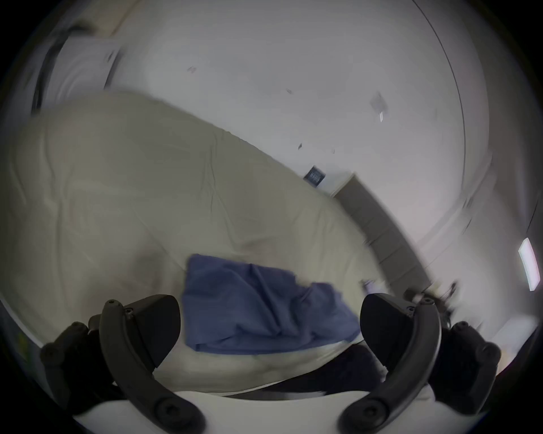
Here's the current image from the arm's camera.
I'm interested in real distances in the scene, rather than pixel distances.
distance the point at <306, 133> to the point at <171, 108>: 92 centimetres
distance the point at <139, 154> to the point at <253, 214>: 35 centimetres
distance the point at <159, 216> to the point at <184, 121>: 52 centimetres
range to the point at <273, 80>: 80 centimetres
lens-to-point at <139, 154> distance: 26 centimetres
